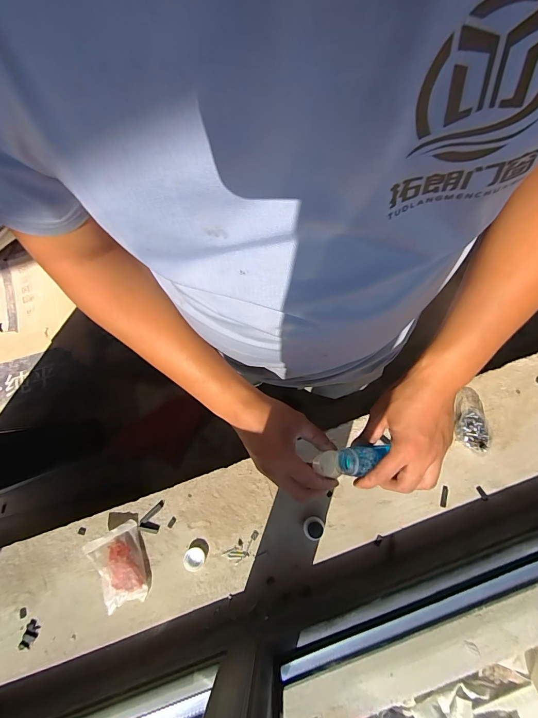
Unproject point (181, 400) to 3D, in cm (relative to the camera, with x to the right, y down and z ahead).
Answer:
(-36.2, 16.9, 140.9)

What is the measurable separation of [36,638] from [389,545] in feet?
1.768

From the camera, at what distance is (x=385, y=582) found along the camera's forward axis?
19.12 inches

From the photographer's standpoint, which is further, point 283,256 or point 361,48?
point 283,256

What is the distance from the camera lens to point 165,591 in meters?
0.514

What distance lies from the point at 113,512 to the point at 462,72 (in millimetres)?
640

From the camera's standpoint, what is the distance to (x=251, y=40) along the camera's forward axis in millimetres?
127

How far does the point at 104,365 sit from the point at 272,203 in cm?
134.6

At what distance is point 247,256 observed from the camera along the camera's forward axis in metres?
0.227

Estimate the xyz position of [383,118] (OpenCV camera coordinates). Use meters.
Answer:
(0.046, -0.097, 0.138)

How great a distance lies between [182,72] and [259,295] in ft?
0.415

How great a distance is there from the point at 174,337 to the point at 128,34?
0.274 meters

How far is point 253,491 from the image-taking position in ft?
1.824

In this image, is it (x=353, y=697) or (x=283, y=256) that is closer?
(x=283, y=256)

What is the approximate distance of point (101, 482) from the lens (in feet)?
3.878

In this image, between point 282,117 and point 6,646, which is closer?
point 282,117

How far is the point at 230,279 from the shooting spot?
0.239 meters

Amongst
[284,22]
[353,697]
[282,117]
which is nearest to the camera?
[284,22]

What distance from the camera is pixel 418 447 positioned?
0.357 meters

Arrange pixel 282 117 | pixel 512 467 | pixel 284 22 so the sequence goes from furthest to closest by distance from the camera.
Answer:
pixel 512 467
pixel 282 117
pixel 284 22

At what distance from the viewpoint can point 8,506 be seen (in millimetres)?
1234

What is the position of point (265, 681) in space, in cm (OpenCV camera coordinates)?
(-0.4, 35.0, 37.3)

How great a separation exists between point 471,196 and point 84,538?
2.139 feet
